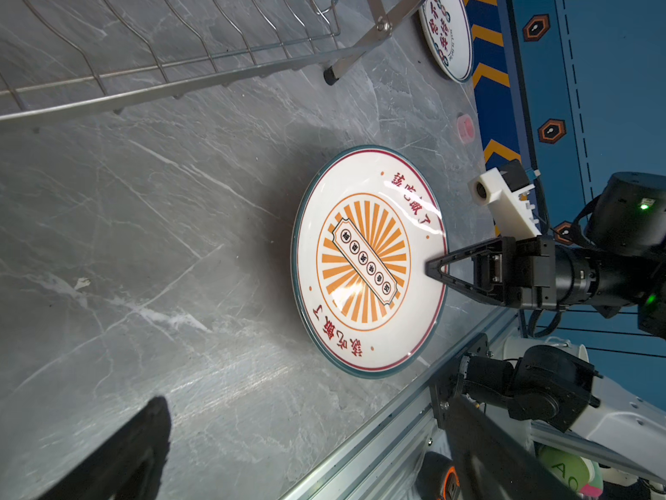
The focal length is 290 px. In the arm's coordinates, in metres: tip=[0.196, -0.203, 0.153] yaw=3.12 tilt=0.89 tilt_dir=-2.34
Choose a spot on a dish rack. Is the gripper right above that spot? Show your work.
Dish rack: pixel (36, 64)
Spot straight below the gripper: (178, 352)
Offset right in the picture ≈ -0.088 m
Offset up in the picture ≈ 0.161 m
Picture right, in the arm's axes = (cos(yaw), sin(yaw)) = (cos(3.12), sin(3.12)) = (-1.000, 0.022)
Picture up, in the arm's axes = (-sin(yaw), cos(yaw)) = (-0.022, -1.000)
Move = offset right × picture right + offset up × picture up = -0.088 × (-1.000, 0.022) + 0.161 × (-0.022, -1.000) = (0.084, -0.163) m
New position = tip + move = (0.196, -0.203) + (0.084, -0.163) = (0.280, -0.366) m
Distance to move = √(0.084² + (-0.163)²) = 0.183 m
Lined up (within 0.02 m)? 0.183 ≥ 0.02, so no
